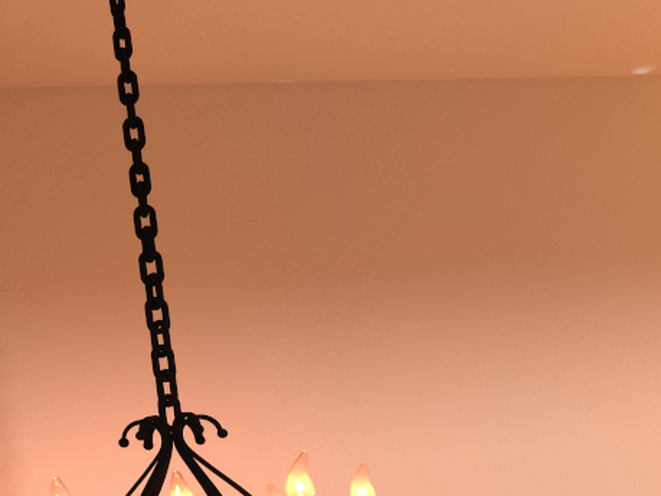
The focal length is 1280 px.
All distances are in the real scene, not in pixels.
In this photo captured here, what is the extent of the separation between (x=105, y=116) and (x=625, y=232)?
0.97m

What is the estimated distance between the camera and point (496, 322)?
7.50 feet

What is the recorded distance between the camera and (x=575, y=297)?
234 centimetres

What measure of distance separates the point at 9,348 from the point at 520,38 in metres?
1.03

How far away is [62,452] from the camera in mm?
2052

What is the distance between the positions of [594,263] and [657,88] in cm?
40

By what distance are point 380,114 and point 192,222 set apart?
415 mm

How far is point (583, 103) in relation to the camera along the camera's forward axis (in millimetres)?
2479

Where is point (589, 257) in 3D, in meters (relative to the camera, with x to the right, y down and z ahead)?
(0.48, 0.02, 2.37)

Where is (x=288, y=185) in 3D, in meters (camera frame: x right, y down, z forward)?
(-0.07, -0.11, 2.29)

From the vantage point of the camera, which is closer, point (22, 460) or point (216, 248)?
point (22, 460)

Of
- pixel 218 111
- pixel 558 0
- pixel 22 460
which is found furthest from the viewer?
pixel 218 111

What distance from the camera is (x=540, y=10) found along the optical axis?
2.20 metres

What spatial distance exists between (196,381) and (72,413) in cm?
21

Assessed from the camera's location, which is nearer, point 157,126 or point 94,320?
point 94,320

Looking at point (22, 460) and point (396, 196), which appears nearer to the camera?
point (22, 460)

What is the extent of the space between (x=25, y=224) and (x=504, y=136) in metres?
0.89

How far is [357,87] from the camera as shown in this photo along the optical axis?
7.83 ft

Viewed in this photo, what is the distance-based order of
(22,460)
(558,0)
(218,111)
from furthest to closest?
(218,111)
(558,0)
(22,460)

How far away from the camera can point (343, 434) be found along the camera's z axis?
85.1 inches

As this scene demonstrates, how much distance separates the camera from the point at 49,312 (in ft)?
6.96

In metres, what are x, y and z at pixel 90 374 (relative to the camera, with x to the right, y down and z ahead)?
(-0.39, 0.21, 2.10)

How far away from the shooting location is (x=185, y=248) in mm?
2207
